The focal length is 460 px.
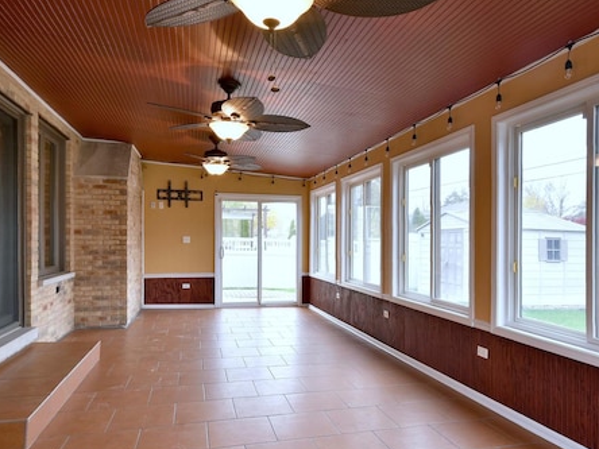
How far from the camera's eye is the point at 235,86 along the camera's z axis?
3889 mm

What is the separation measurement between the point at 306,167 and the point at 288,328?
111 inches

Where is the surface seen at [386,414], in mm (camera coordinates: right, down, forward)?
(655, 1423, 3348)

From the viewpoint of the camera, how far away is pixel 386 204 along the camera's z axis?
5481 millimetres

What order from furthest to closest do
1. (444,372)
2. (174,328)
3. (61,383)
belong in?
(174,328)
(444,372)
(61,383)

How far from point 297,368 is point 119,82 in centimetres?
311

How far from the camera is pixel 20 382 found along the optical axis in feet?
11.1

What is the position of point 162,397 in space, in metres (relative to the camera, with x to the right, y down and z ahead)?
(-1.11, 1.41, 3.73)

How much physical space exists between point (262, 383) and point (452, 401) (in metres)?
1.64

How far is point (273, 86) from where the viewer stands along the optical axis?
3967 mm

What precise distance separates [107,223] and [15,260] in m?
2.15

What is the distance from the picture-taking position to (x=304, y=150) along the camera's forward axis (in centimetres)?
644

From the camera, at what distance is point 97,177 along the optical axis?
6.43 meters

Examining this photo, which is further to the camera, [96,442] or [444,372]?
[444,372]

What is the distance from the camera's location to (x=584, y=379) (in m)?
2.65

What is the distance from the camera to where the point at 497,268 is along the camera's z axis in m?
3.45

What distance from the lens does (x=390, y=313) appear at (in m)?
5.32

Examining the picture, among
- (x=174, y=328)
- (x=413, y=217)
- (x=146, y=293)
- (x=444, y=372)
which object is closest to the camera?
(x=444, y=372)

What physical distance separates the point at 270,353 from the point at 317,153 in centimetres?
294

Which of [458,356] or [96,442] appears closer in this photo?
[96,442]

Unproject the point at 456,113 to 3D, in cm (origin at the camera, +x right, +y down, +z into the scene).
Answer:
(142, -99, 407)

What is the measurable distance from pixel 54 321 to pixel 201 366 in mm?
2046

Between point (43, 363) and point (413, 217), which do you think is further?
point (413, 217)
